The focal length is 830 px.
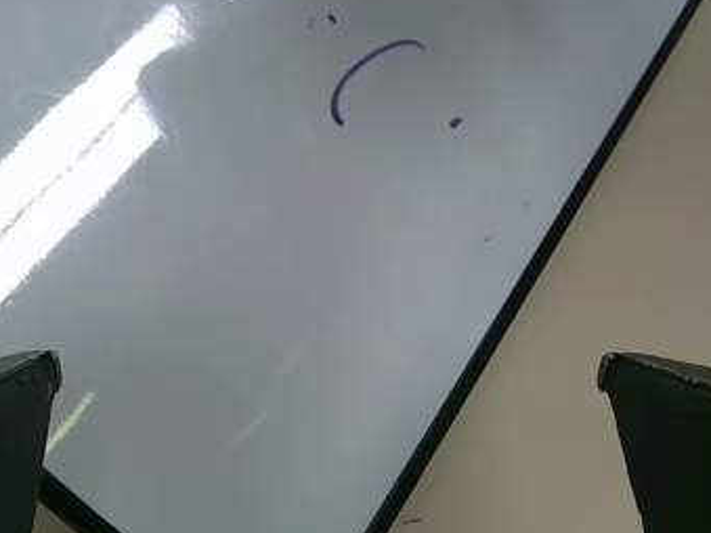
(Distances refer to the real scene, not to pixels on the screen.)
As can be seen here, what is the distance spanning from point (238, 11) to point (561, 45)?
0.113 meters

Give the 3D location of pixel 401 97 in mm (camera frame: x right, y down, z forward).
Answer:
(12, -45, 225)

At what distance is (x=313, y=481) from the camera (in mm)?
184

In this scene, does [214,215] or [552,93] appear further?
[552,93]

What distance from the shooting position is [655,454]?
0.311ft

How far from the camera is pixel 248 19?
0.669 ft

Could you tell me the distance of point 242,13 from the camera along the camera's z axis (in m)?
0.203

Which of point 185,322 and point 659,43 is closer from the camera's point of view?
point 185,322

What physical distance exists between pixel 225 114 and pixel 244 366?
5.9cm

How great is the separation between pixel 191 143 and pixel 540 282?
0.377 ft

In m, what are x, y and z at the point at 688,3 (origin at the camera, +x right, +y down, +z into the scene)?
(0.117, -0.093, 0.311)

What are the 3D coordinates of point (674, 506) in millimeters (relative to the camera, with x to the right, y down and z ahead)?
(33, 25, 89)

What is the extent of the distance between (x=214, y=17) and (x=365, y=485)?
0.117 meters

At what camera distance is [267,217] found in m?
0.194

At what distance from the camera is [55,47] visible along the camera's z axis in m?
0.174

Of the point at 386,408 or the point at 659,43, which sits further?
the point at 659,43

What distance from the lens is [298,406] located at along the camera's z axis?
0.186m

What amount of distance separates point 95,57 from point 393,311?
0.092 metres

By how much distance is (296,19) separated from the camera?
21.2 cm

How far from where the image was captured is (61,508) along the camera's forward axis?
154 mm

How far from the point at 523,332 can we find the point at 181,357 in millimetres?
107
